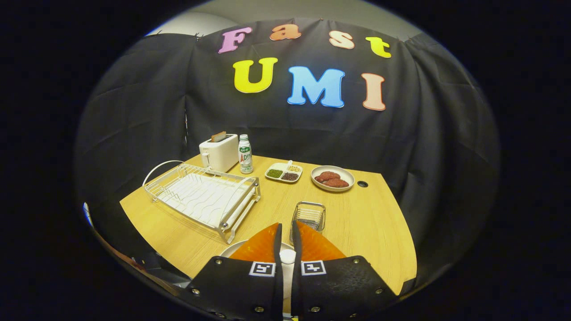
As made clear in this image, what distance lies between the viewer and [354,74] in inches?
26.25

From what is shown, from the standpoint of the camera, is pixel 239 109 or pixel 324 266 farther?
pixel 239 109

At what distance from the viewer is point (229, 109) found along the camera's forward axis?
0.851 metres

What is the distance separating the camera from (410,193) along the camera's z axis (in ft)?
2.306

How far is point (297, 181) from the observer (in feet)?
2.059

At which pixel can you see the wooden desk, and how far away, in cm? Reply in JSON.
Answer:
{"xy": [357, 223], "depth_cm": 38.5}

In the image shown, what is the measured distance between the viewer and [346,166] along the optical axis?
938 millimetres

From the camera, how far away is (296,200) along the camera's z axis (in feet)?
1.649

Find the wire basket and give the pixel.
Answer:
[308, 216]

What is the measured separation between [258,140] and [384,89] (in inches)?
36.94

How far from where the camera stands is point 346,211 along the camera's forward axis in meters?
0.444

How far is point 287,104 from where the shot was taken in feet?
2.674

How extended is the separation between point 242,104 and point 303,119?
1.324 ft

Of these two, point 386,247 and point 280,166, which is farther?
point 280,166

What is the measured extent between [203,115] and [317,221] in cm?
104.6

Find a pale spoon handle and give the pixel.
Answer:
[287, 257]

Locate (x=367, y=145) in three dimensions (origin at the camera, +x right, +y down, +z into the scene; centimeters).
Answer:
(50.6, -15.6, 85.4)

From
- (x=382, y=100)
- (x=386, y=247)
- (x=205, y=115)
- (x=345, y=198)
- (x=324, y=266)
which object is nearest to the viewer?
(x=324, y=266)

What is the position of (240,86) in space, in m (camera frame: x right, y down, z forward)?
(-0.323, -0.593, 0.777)

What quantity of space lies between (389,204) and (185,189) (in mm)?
827
